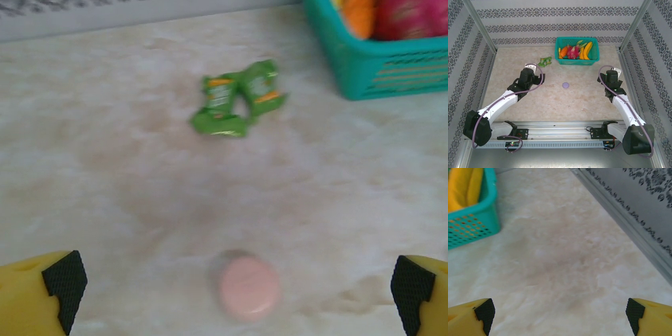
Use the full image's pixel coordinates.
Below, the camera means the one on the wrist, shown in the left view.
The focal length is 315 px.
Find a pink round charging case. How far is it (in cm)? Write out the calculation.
Location: (248, 286)
Endpoints: (225, 266), (271, 308)
Size in pixels = √((271 - 225)² + (308 - 266)²) = 62 px
Actual size ≈ 4.7 cm
Depth = focal length × actual size / size in pixels = 315 × 4.7 / 62 = 23.9 cm
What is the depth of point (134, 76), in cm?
41.2
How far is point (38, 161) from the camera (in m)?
0.34
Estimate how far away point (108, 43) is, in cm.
45.3
